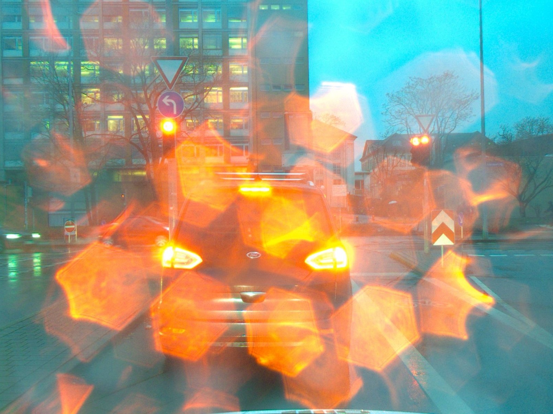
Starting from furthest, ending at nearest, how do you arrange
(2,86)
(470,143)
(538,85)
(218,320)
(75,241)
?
(2,86), (75,241), (470,143), (538,85), (218,320)

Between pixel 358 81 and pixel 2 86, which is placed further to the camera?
pixel 2 86

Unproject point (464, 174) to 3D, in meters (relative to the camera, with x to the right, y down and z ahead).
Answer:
(4.15, -0.69, 12.21)

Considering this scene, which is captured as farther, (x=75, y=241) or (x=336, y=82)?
(x=75, y=241)

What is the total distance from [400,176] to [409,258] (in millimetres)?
1777

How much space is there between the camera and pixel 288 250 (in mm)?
4738

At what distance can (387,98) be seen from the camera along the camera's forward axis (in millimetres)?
15445

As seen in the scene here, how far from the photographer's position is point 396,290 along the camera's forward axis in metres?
12.5

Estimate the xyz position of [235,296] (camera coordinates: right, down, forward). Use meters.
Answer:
(-0.34, 0.72, 4.67)

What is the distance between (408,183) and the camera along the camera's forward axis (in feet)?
40.9

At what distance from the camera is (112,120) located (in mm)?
12407

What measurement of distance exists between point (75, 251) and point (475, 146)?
73.7 ft

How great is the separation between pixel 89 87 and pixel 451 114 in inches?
366

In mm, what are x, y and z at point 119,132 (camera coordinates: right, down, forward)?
(-3461, -1572, 12401)

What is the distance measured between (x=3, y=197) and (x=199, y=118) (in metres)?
61.1

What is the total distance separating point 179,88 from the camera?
1260cm

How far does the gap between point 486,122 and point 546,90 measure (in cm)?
338

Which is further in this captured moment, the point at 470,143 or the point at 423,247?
the point at 470,143

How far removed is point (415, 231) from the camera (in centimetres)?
1249

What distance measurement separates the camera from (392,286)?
12.5m

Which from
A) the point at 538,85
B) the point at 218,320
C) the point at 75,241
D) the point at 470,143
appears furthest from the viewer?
the point at 75,241

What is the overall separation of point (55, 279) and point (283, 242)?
2626 centimetres

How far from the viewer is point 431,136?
486 inches
